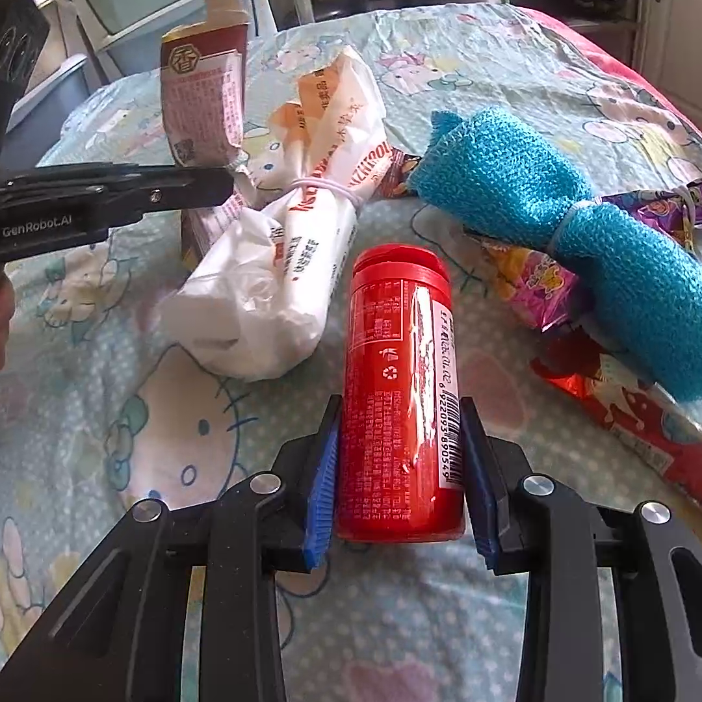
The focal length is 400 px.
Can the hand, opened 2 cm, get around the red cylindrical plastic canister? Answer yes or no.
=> no
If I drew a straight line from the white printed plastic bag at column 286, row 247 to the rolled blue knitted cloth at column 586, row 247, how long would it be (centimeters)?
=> 10.4 cm
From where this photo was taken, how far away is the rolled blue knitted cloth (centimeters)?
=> 12.8 cm
